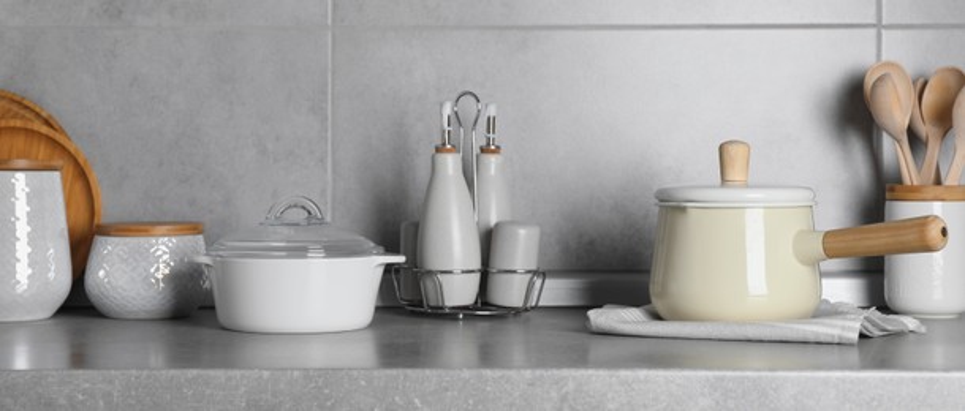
[INFO] the white casserole dish at (295,274) camera distance (m): 1.8
[INFO] longer object the saucepan lid at (734,187) vs the white casserole dish at (295,274): white casserole dish
[INFO] the glass lid with knob at (295,236) / the vinegar bottle at (448,228) larger: vinegar bottle
